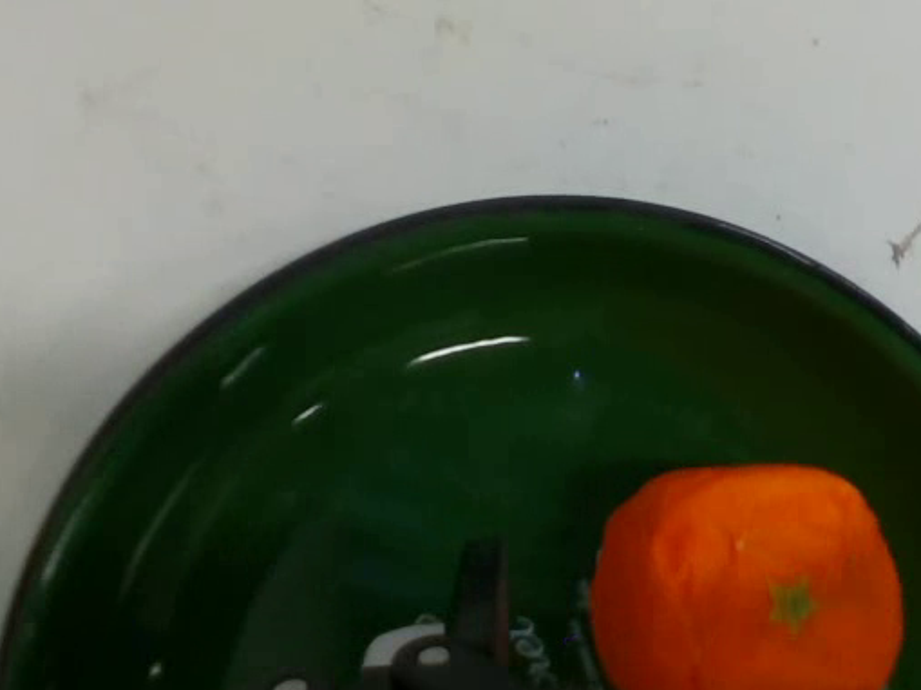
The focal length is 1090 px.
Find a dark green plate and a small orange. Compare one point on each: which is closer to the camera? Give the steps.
Dark green plate: at (460, 372), depth ≈ 23.4 cm
Small orange: at (750, 611), depth ≈ 19.4 cm
Depths: 19.4 < 23.4
Closer: small orange
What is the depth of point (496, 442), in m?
0.234
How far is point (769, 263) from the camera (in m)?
0.236
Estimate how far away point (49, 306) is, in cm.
22.5
